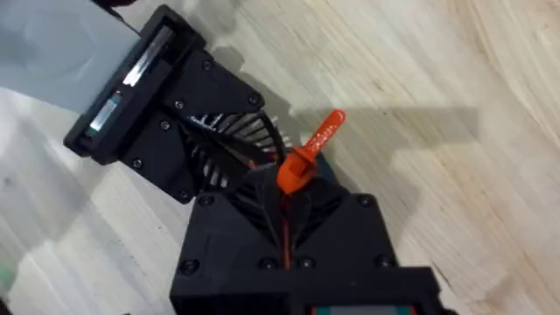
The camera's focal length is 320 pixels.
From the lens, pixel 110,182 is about 313 mm away.
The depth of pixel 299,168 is 179 mm.
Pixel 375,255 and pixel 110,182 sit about 276 mm from each other.
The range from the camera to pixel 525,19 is 260 mm.
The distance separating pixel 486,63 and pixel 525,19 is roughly 45 mm.
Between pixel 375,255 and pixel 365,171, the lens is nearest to pixel 375,255.
